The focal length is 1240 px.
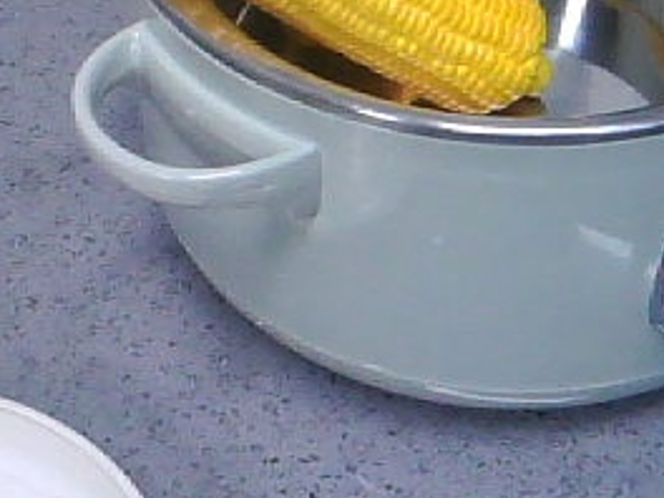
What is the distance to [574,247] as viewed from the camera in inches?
12.49

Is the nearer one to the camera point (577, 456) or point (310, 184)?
point (310, 184)

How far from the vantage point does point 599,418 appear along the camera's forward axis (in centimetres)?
39.7

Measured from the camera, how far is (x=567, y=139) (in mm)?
293

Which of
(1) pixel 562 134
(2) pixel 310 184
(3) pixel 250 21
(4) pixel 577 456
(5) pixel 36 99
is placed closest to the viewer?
(1) pixel 562 134

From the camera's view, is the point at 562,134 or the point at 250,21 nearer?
the point at 562,134

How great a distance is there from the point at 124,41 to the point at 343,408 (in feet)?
0.462

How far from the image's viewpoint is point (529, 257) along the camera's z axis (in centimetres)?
32.0

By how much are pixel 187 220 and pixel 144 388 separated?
0.065m

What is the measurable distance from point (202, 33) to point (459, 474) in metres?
0.160

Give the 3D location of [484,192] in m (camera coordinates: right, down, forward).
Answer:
(0.038, -0.014, 0.306)

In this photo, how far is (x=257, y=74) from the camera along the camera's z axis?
1.014 ft

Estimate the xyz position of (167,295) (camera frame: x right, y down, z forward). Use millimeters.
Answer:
(-58, 16, 439)

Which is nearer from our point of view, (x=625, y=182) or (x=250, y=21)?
(x=625, y=182)

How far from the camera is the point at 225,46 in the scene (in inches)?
12.46

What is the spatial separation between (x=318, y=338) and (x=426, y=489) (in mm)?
59

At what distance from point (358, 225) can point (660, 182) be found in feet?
0.256

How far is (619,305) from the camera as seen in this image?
0.333m

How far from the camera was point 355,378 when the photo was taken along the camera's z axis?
1.247ft

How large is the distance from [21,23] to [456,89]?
0.240 m

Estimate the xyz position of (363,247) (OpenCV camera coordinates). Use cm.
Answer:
(0.8, 0.0, 33.2)

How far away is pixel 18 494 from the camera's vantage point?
375 mm

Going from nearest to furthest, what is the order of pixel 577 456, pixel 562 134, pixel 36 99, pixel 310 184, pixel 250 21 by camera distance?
pixel 562 134 < pixel 310 184 < pixel 250 21 < pixel 577 456 < pixel 36 99
